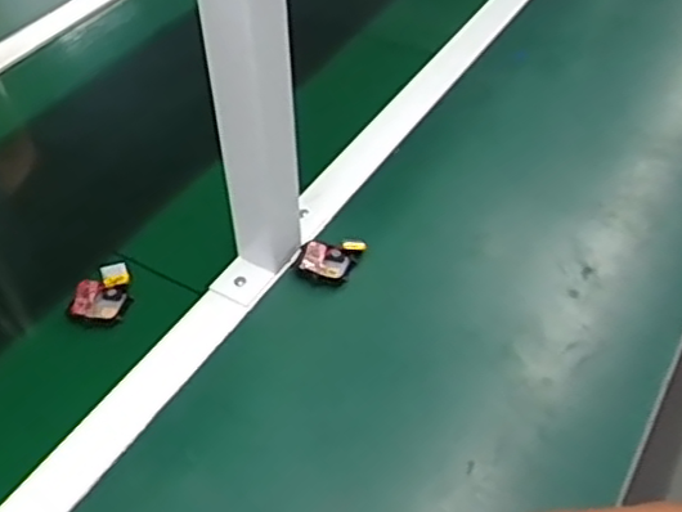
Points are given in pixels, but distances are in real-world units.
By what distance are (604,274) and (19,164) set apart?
0.927 meters

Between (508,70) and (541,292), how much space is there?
10.96 inches

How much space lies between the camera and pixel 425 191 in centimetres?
68.8

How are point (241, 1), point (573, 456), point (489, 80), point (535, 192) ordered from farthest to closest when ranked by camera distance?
point (489, 80), point (535, 192), point (573, 456), point (241, 1)

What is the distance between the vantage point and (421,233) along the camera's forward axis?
0.658 metres

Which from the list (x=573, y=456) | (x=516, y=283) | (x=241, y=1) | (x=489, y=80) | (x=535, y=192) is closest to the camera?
(x=241, y=1)

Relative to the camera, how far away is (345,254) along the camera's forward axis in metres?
0.617

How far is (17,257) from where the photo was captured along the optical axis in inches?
35.32

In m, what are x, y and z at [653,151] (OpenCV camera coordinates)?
(0.290, -0.098, 0.717)

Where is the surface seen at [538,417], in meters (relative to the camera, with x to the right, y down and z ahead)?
(0.136, 0.111, 0.528)

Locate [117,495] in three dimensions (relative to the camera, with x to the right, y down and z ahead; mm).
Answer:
(-143, 154, 488)

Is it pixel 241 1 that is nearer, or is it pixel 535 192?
pixel 241 1

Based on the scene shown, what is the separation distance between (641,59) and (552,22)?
0.333 feet

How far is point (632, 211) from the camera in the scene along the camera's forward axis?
64.5 centimetres

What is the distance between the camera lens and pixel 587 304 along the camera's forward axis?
0.592m

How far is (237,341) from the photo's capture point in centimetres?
57.1

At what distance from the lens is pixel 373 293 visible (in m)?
0.603

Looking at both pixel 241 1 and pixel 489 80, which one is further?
pixel 489 80

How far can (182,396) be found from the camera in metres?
0.534

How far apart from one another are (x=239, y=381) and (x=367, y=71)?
0.417 metres

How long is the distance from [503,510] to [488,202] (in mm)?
285

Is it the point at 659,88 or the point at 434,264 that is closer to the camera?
the point at 434,264

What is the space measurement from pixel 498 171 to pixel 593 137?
11.0cm
